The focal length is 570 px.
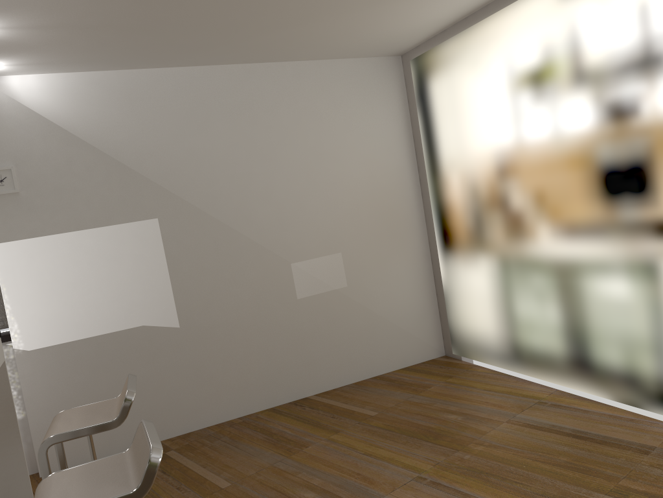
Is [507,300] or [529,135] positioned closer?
[529,135]

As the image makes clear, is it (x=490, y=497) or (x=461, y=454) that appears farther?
(x=461, y=454)

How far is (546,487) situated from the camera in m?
2.84

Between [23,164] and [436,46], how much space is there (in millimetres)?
3205

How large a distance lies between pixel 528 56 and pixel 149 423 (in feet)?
10.4

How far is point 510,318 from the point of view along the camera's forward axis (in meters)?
4.37

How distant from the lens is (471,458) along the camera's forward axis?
327 centimetres

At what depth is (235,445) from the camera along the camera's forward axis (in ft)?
13.1

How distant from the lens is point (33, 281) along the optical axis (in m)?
3.97

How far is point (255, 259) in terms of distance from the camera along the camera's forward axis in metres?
4.60

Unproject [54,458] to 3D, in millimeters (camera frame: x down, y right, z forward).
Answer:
(1463, -1945, 4024)

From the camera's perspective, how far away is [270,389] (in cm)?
466

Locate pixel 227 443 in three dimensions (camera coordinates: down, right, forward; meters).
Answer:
(1.37, -0.73, 4.06)

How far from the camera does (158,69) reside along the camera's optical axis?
429 centimetres

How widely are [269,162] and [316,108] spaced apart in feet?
2.06

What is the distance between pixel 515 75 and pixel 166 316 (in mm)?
3033

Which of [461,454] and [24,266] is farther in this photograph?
[24,266]

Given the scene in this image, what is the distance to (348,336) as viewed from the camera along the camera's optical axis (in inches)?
194

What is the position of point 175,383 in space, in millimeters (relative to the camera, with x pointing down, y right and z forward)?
(1019, -1181, 4354)

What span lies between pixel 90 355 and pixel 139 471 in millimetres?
2453

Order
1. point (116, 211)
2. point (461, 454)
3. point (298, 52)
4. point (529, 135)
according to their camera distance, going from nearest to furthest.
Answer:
point (461, 454), point (529, 135), point (116, 211), point (298, 52)

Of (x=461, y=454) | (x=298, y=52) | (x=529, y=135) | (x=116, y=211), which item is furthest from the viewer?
(x=298, y=52)

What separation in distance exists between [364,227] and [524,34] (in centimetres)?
199
